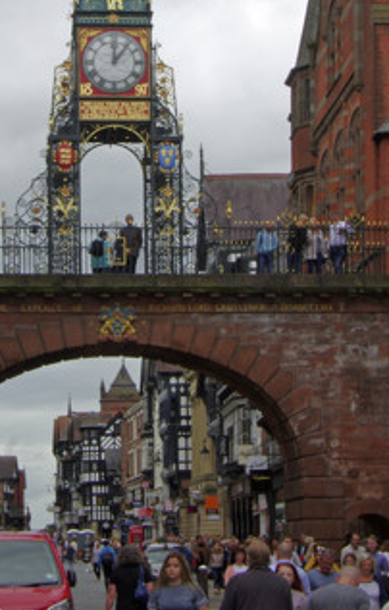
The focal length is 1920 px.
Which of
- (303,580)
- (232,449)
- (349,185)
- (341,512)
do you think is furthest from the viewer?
(232,449)

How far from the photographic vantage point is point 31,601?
1906 cm

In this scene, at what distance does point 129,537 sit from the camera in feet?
257

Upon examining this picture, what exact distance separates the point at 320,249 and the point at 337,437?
12.9ft

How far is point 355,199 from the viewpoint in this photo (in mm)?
44847

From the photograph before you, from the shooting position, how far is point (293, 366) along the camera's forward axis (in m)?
38.8

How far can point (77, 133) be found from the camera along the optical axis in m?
39.9

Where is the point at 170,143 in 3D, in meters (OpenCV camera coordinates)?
(-0.50, -3.35, 39.64)

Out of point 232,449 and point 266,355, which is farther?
point 232,449

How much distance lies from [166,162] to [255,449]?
25.2 metres

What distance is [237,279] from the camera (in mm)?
38362

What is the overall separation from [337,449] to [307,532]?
5.78ft

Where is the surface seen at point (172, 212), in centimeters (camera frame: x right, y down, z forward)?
(-46, -191, 3964)

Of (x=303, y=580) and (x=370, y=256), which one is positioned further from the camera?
(x=370, y=256)

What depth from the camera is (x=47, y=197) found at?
4031 centimetres

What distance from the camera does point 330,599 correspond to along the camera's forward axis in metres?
13.3

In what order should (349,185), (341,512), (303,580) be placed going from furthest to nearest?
(349,185) > (341,512) > (303,580)

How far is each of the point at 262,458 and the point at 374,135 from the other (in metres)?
17.6

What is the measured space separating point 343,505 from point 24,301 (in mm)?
7575

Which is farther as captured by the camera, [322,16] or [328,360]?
[322,16]

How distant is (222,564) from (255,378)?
6.15 m

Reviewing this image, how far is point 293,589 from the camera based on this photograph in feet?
57.5

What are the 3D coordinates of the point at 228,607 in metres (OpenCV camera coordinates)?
(0.24, 2.20, 14.10)
